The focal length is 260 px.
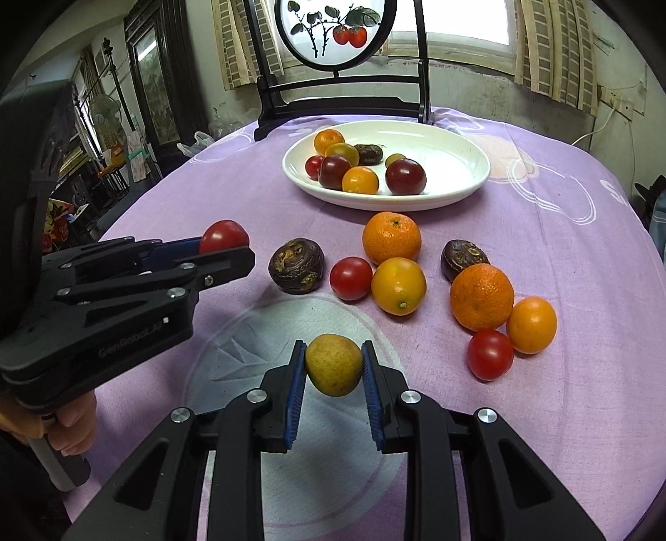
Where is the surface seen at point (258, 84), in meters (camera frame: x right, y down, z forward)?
(-0.165, -0.434, 0.418)

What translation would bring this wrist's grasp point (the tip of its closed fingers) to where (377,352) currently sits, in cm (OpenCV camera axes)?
(2.6, 0.8, 2.8)

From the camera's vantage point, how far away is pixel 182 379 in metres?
0.16

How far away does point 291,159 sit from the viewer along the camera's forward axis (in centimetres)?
30.0

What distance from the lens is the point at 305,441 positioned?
127 millimetres

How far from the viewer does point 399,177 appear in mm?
223

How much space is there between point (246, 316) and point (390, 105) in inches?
17.53

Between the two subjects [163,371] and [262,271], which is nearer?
[163,371]

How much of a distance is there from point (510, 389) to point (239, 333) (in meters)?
0.19

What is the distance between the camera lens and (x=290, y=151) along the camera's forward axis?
0.997 feet

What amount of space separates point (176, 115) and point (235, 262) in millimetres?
1599

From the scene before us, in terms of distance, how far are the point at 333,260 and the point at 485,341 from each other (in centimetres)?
13.3

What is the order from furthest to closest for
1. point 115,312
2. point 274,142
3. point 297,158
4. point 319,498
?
point 274,142, point 297,158, point 319,498, point 115,312

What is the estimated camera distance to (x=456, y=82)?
0.68 meters

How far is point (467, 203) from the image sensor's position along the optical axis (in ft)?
0.79

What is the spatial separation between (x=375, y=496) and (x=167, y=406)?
0.15m

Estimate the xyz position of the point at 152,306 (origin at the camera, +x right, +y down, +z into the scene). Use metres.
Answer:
(-0.060, 0.008, 0.069)

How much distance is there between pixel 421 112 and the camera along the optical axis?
0.34 m

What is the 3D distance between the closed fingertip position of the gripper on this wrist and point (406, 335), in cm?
5.6

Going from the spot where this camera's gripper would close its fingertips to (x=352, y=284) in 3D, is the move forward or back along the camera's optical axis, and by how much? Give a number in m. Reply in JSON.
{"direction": "forward", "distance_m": 0.041}

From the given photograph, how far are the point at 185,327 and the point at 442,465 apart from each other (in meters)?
0.09

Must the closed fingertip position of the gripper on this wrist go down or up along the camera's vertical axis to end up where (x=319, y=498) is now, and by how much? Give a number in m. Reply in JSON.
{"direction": "down", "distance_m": 0.081}

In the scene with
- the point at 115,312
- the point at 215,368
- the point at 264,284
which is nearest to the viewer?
the point at 115,312

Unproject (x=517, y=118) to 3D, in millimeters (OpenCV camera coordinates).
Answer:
(723, -649, 655)

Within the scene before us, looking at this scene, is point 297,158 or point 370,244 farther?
point 297,158

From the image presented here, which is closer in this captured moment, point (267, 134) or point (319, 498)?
point (319, 498)

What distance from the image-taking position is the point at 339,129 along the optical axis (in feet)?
1.16
